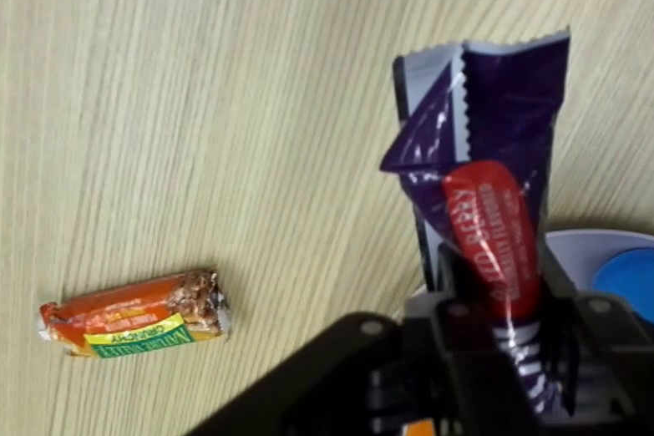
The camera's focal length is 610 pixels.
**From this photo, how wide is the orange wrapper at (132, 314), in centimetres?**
4.4 cm

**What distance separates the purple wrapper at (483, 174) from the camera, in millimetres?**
131 mm

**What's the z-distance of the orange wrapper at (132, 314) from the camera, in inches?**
14.8 in

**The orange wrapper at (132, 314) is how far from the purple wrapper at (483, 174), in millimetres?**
308 mm

